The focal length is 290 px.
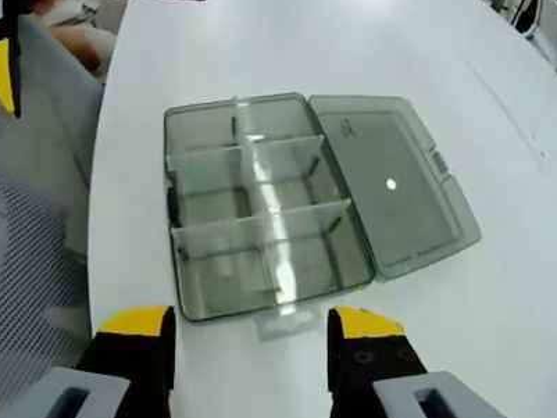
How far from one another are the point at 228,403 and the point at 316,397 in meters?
0.060

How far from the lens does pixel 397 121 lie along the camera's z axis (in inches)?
10.30

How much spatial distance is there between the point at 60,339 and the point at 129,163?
0.552 ft

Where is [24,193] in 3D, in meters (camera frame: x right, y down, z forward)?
(-0.211, -0.006, 0.178)

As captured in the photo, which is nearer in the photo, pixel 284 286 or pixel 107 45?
pixel 284 286

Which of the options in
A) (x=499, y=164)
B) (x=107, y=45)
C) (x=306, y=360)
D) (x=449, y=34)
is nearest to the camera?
(x=306, y=360)

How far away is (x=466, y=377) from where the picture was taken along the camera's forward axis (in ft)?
0.604

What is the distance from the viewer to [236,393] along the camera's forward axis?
6.74 inches

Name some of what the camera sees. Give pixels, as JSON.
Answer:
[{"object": "box", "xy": [178, 254]}]

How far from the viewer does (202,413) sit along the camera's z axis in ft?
0.529

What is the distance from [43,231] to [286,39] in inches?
14.56

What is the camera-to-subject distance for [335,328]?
3.87 inches

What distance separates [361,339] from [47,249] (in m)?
0.239

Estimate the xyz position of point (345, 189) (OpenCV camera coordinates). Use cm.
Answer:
(4.8, -1.3, 20.6)

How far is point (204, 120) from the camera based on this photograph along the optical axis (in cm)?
23.0

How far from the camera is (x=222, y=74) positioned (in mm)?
306

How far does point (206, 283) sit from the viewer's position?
0.203 m

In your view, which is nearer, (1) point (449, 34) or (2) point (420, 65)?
(2) point (420, 65)
